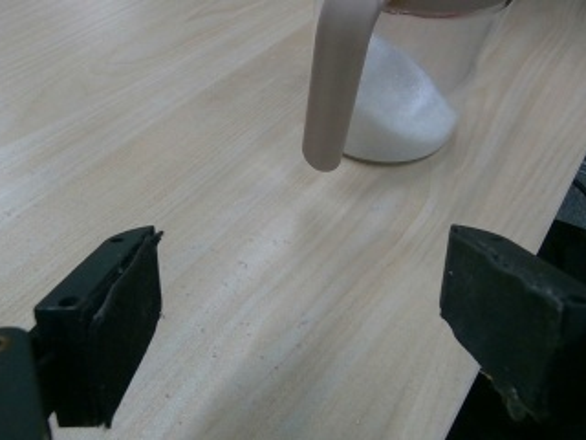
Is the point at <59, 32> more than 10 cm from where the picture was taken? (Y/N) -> Y
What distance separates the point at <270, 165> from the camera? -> 20.0 cm
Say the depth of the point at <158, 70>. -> 24.5 cm
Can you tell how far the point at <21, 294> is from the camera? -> 15.1 cm
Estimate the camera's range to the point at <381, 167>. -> 20.4 cm
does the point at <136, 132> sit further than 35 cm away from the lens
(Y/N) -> N
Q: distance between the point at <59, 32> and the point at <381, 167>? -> 24.2 cm
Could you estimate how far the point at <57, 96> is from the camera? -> 22.5 cm
